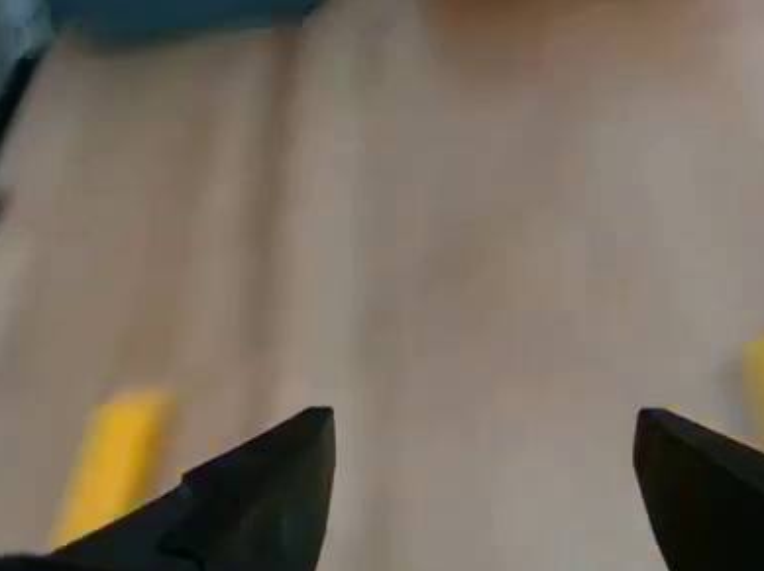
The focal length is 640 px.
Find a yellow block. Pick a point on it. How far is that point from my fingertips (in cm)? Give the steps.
Where the fingertips would meet: pixel (493, 430), depth ≈ 10.9 cm
Yellow block: pixel (110, 473), depth ≈ 23.5 cm
Forward = object depth − fingertip depth = 23.5 − 10.9 = 12.6 cm
Right of the fingertips ≈ -13.0 cm
Down from the fingertips ≈ 3.8 cm
Distance = √(forward² + right² + down²) = √(12.6² + (-13.0)² + 3.8²) = 18.5 cm
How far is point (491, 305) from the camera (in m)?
0.27
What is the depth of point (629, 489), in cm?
21.8
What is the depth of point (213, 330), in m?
0.28
